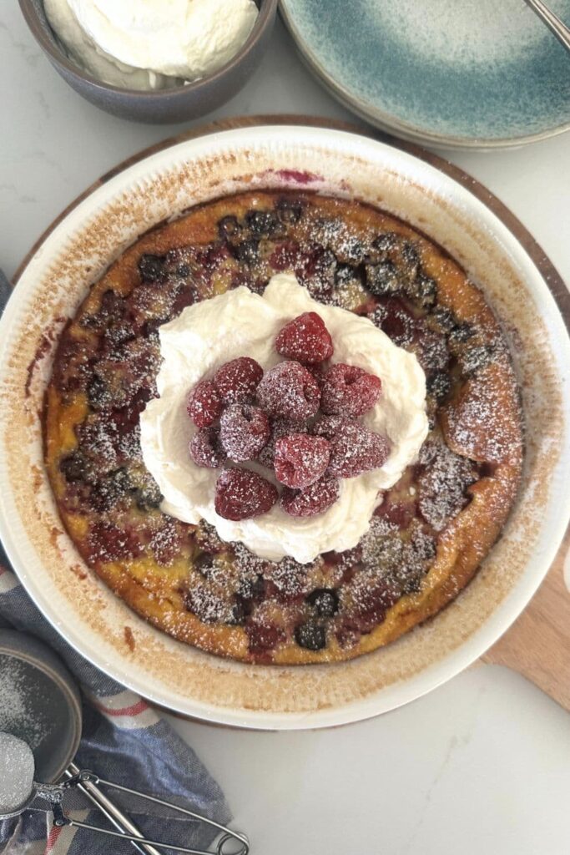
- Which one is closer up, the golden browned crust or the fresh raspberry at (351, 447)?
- Looks like the fresh raspberry.
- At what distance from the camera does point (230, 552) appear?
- 425 mm or so.
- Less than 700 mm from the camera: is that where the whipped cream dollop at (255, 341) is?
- Yes
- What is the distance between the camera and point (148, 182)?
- I'd say 419 mm.
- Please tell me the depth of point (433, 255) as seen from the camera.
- About 423 mm from the camera.
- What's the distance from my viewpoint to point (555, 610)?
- Point (555, 610) sits about 428 mm away.
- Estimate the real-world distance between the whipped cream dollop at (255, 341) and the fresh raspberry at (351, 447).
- Roughly 62 mm in a straight line.
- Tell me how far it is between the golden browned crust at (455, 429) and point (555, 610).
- About 94 mm apart.
